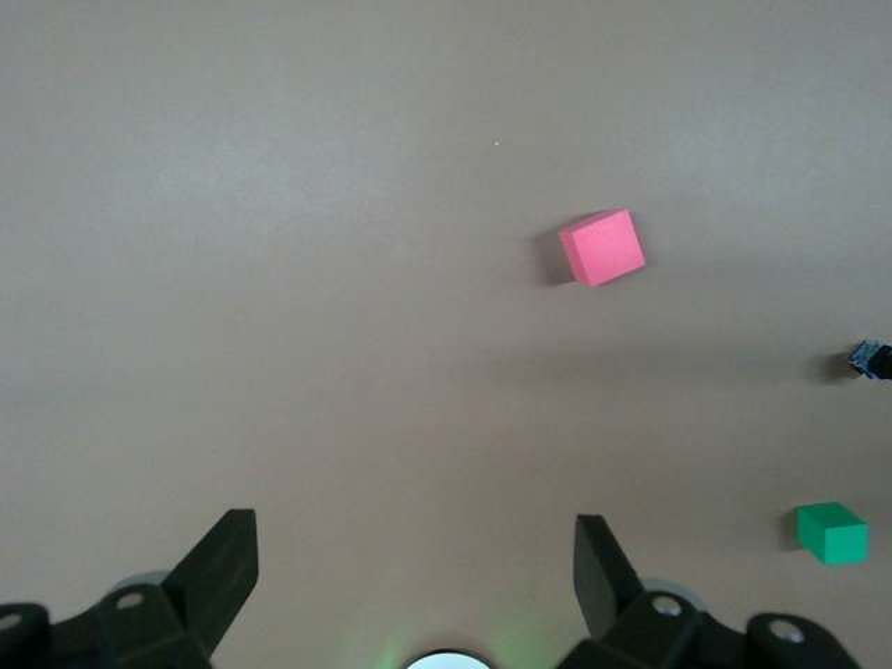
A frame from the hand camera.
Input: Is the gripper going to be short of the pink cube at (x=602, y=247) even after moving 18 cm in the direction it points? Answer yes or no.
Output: Yes.
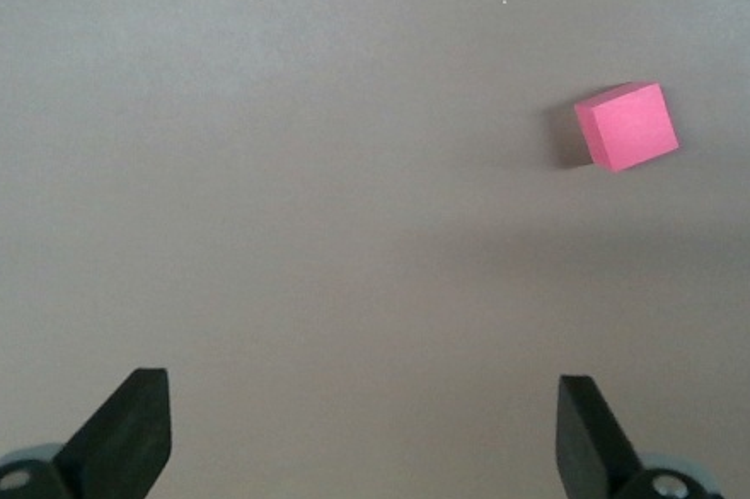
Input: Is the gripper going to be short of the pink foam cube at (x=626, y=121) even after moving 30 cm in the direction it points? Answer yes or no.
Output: Yes.
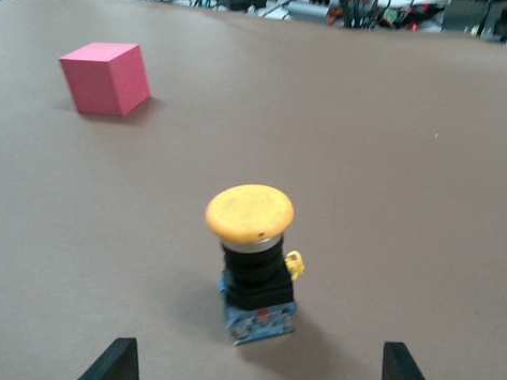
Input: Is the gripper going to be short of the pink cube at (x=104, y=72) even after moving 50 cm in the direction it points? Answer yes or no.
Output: No.
